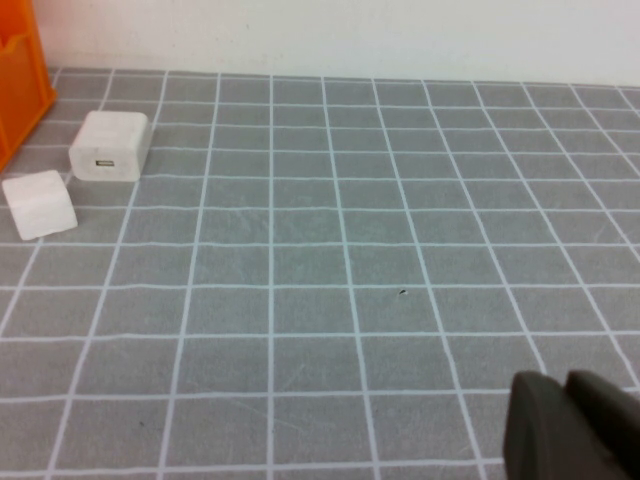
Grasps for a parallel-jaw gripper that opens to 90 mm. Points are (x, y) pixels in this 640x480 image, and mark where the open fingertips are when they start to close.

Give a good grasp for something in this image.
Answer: [[91, 183], [155, 129]]

